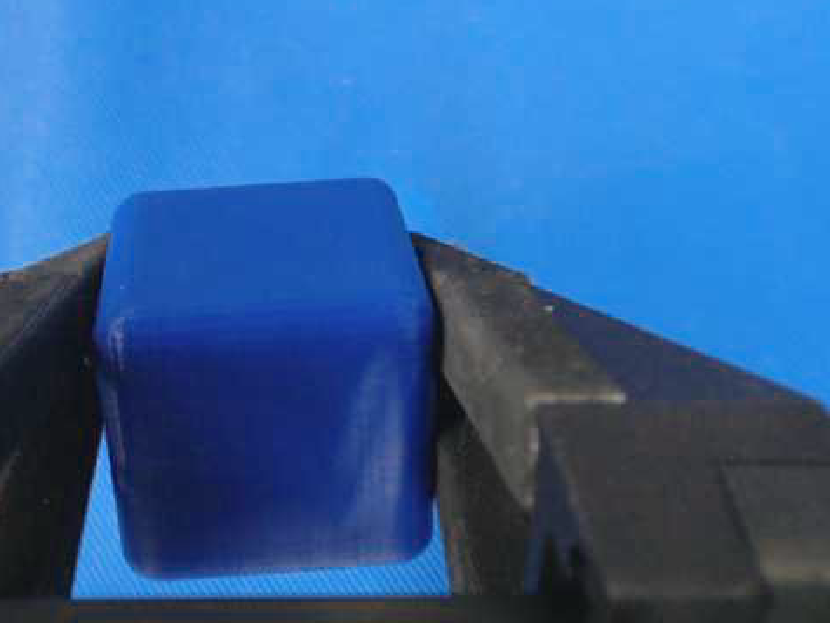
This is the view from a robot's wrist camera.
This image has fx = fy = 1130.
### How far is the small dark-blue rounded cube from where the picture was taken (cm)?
12 cm

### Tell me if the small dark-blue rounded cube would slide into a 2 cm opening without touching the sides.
nope

